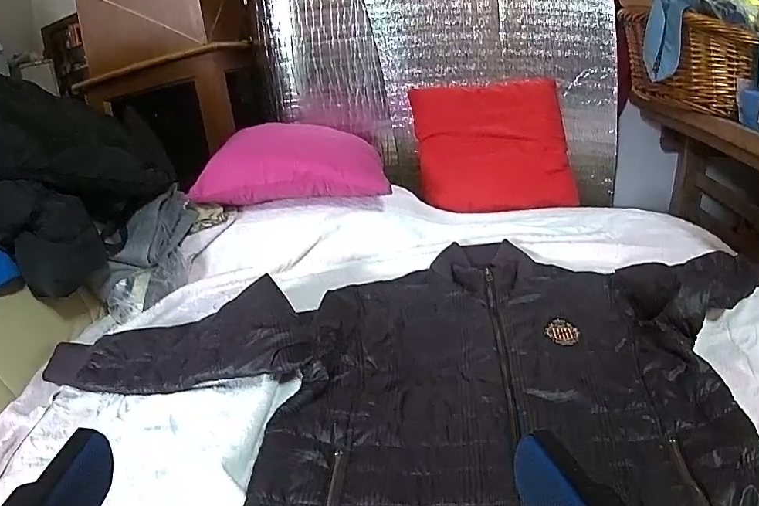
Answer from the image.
Q: Turning the camera which way, left or right, would fail to move the red pillow near column 494, row 144 toward the centre of the frame?
[a] right [b] left
A: [b] left
Q: Suppose the red pillow near column 494, row 144 gets nudged to the left in the picture; would it end up more centred?
[a] yes [b] no
A: [a] yes
